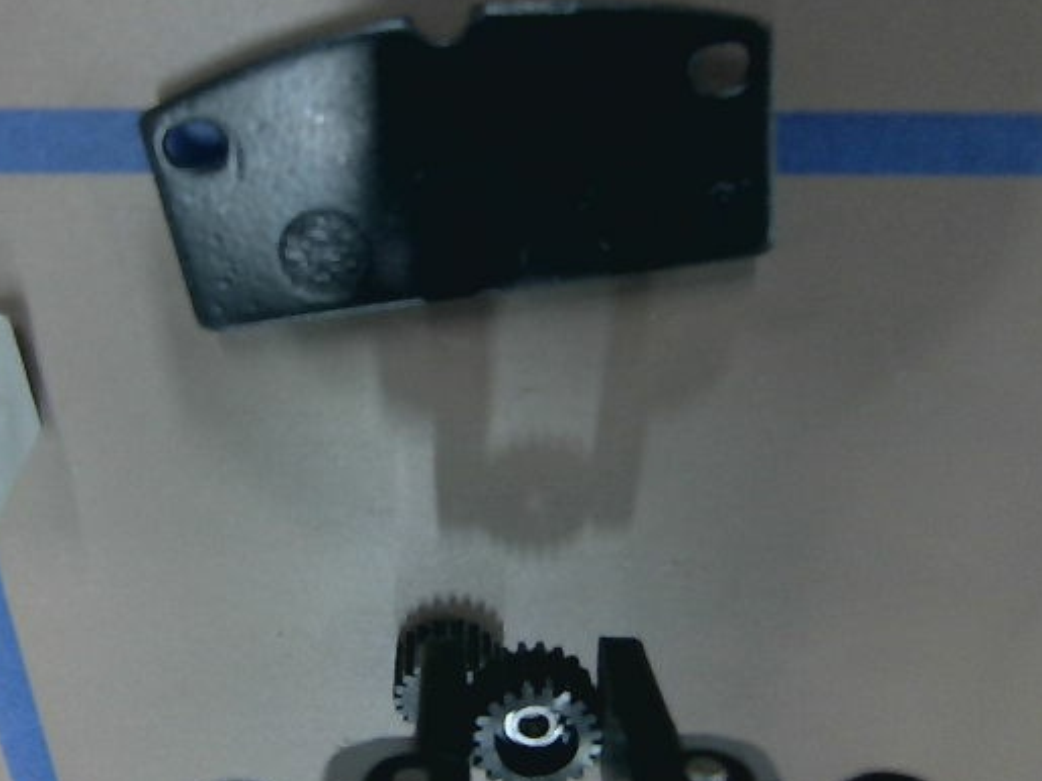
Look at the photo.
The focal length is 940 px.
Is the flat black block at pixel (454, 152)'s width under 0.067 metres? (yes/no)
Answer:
Yes.
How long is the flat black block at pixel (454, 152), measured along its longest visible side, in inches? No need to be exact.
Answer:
Approx. 3 inches.
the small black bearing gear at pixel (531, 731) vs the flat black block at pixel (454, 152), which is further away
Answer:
The small black bearing gear.
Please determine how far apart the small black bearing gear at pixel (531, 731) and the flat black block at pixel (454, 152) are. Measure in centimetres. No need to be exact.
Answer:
Approx. 9 centimetres.
